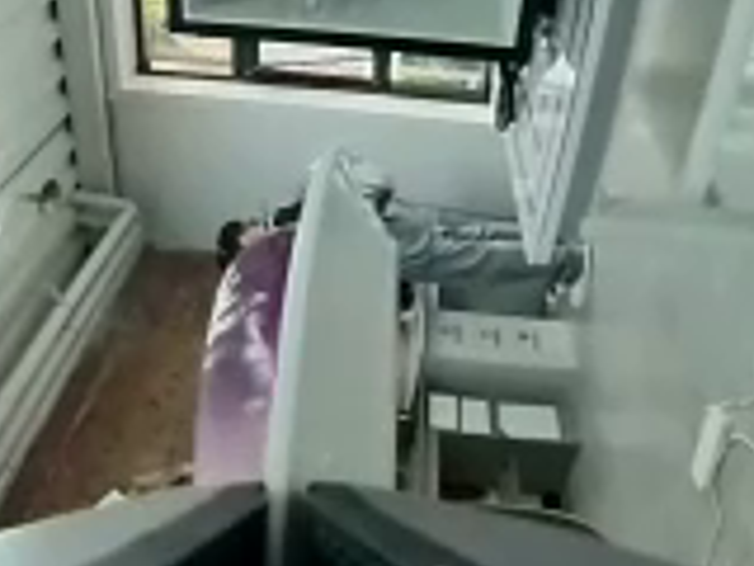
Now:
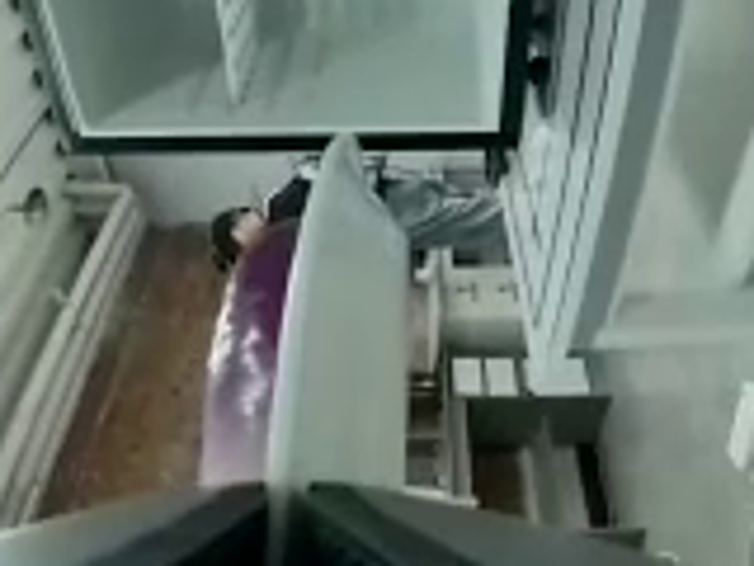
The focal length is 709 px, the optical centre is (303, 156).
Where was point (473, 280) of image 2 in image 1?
[457, 322]
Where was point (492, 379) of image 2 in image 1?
[467, 417]
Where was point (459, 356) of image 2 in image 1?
[439, 392]
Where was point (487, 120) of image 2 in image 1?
[506, 41]
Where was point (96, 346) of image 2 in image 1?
[81, 350]
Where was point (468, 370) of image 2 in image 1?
[446, 407]
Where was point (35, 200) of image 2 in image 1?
[49, 192]
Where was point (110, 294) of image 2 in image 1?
[103, 302]
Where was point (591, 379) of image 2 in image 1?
[560, 422]
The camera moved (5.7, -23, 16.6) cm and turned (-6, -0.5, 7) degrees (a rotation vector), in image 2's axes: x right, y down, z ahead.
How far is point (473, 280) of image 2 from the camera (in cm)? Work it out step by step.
In image 1: (457, 322)
Lens distortion: small
Without the rotation = (457, 322) rotated by (6, 0.5, -7) degrees = (475, 226)
Parallax in y = 226 - 280 = -54 px
Pixels from centre = 226 - 156 = 70 px
Depth = (focal length * move down - pixels from centre * move ahead) / parallax = (709 * (-23) - 70 * 16.6) / (-54) = (-16307 - 1162) / (-54) = -17469 / (-54) = 323.5 cm
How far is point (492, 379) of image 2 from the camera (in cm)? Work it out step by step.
In image 1: (467, 417)
Lens distortion: too large to triangulate
Estimated depth ~ 302.5 cm
